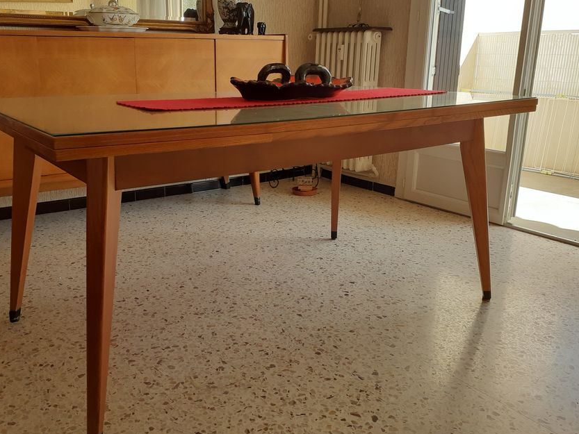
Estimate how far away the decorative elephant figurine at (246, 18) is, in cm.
316.9
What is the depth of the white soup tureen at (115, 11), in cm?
285.8
